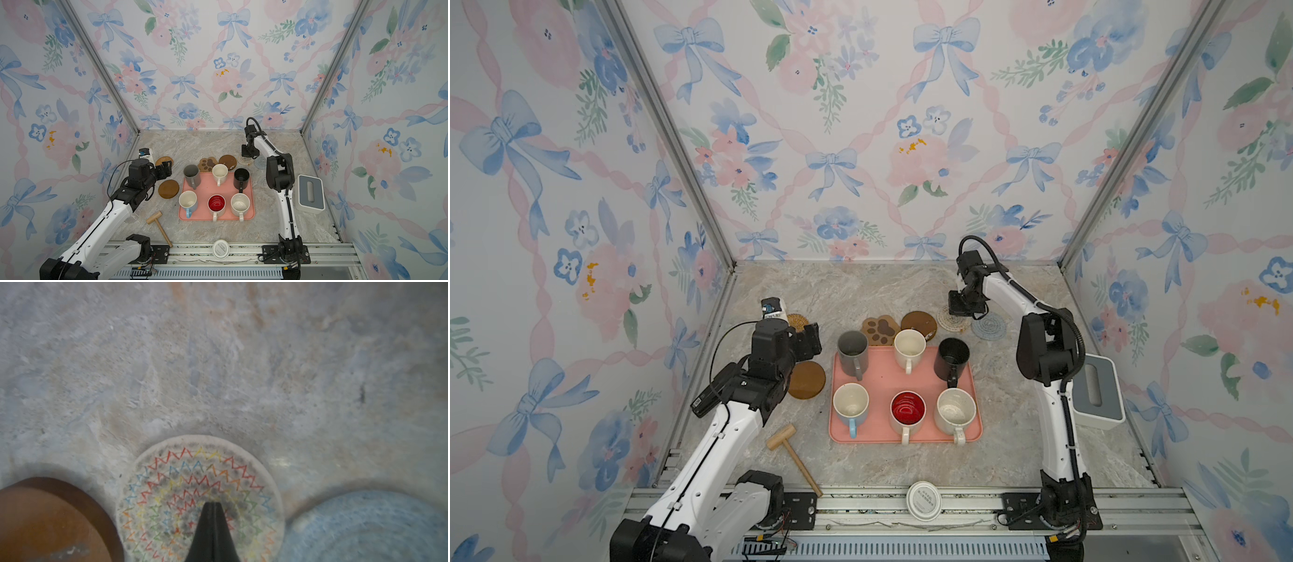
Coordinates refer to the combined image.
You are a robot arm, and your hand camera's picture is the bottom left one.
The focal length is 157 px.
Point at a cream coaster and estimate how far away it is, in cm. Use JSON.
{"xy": [198, 475], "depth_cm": 9.9}
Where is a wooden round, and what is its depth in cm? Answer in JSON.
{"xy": [48, 519], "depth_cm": 11.1}
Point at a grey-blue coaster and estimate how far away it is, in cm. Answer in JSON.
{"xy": [363, 524], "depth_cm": 9.5}
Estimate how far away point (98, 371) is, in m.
0.096
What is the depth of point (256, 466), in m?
0.093
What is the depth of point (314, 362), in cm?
8.3
